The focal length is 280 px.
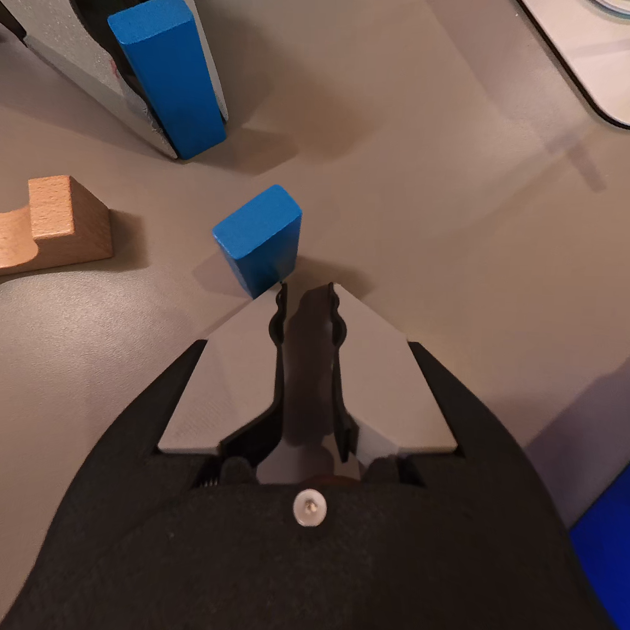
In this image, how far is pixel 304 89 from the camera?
177 mm

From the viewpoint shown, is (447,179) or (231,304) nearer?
(231,304)

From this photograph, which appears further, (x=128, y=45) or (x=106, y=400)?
(x=106, y=400)

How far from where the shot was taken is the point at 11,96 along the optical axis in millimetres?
157

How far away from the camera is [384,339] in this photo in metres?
0.096

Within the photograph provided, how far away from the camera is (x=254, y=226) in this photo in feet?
0.314

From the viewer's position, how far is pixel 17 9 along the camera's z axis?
104 millimetres

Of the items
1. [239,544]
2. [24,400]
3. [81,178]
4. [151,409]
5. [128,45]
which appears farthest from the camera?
[81,178]

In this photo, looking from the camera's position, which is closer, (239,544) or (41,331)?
(239,544)

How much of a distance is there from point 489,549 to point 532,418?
143mm

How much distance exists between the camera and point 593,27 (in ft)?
0.662

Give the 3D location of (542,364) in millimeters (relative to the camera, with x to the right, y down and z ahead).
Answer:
(127, 27, 162)

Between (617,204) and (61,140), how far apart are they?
1.104 ft

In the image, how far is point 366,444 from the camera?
70 mm

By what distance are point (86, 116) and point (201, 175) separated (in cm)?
7.5

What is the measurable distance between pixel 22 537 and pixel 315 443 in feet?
0.448

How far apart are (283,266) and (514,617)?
0.404ft

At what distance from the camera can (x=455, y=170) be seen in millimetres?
177

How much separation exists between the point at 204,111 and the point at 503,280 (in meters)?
0.188

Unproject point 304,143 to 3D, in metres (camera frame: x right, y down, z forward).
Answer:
(-0.007, -0.104, 0.171)

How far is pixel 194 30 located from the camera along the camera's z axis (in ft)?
0.364

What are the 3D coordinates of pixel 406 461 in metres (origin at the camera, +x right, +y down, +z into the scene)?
(0.020, 0.032, 0.063)

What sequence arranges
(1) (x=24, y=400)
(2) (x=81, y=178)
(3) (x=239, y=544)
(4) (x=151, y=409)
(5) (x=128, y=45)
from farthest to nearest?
1. (2) (x=81, y=178)
2. (1) (x=24, y=400)
3. (5) (x=128, y=45)
4. (4) (x=151, y=409)
5. (3) (x=239, y=544)
